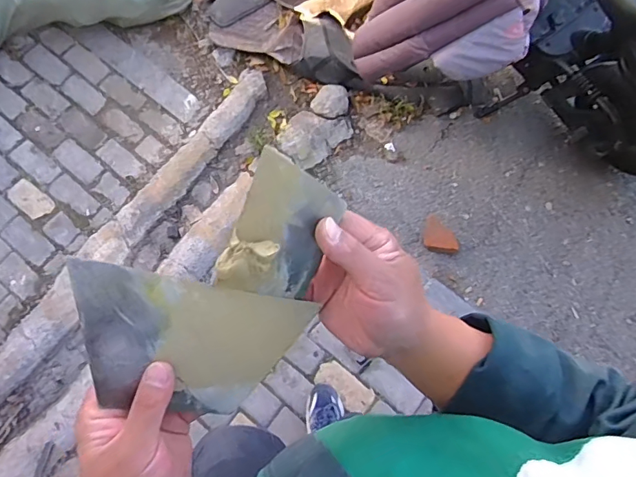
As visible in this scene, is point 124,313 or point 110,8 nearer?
point 124,313

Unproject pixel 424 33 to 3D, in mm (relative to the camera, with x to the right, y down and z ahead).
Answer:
(300, -578, 1301)

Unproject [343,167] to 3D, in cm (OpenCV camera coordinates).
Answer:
(8.9, -25.2, 162.7)

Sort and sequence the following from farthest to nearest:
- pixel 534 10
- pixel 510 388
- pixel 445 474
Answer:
pixel 534 10 → pixel 510 388 → pixel 445 474

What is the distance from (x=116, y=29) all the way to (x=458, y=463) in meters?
1.984

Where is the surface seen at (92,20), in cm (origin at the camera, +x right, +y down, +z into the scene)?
(-83.0, -80.1, 166.0)

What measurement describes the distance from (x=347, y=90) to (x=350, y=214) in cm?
147.1

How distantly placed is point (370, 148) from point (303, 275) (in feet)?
4.535

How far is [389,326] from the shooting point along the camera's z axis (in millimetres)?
332

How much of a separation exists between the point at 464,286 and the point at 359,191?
477 millimetres

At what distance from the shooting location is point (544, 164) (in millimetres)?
1654

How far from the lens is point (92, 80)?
1.711 meters

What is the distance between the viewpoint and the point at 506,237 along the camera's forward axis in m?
1.577

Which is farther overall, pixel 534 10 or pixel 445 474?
pixel 534 10

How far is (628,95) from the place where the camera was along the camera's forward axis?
128.3 cm

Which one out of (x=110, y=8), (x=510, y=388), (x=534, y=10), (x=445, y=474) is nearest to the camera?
(x=445, y=474)

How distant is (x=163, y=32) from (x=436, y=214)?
1.265 m

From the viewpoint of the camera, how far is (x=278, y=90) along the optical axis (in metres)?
1.732

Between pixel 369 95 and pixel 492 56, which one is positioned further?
pixel 369 95

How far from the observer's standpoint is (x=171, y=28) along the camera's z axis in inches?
70.10

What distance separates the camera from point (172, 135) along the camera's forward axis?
1651mm

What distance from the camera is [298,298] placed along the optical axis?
1.159 feet

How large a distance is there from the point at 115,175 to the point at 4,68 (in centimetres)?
65.3
